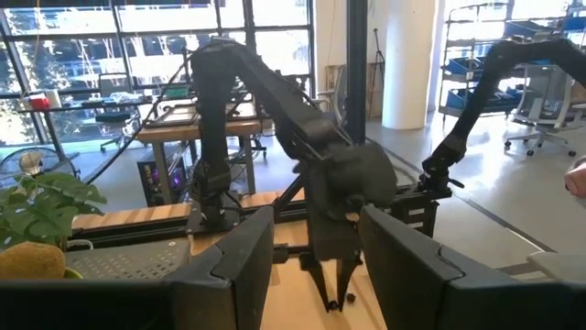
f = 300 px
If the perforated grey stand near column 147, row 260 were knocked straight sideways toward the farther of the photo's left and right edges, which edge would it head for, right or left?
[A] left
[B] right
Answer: B
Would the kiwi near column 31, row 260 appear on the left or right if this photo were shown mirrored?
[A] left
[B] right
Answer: B
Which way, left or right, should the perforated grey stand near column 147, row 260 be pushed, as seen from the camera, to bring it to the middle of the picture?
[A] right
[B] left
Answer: A
